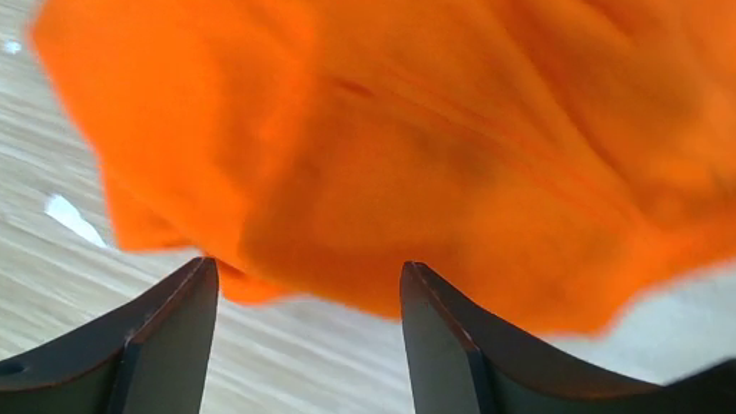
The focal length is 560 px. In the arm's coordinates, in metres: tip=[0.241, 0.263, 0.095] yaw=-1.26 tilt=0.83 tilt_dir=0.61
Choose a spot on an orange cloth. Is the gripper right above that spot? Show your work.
Orange cloth: pixel (331, 75)
Where the gripper would land: (336, 258)
Offset right in the picture ≈ 0.002 m
Offset up in the picture ≈ 0.055 m
Picture right, in the arm's axes = (cos(yaw), sin(yaw)) = (cos(-1.26), sin(-1.26)) = (0.306, -0.952)
Picture up, in the arm's axes = (-sin(yaw), cos(yaw)) = (0.952, 0.306)
Move = offset right × picture right + offset up × picture up = 0.002 × (0.306, -0.952) + 0.055 × (0.952, 0.306) = (0.053, 0.015) m
New position = tip + move = (0.241, 0.263) + (0.053, 0.015) = (0.294, 0.278) m
Distance to move = √(0.053² + 0.015²) = 0.055 m
Lined up (within 0.02 m)? 0.055 ≥ 0.02, so no
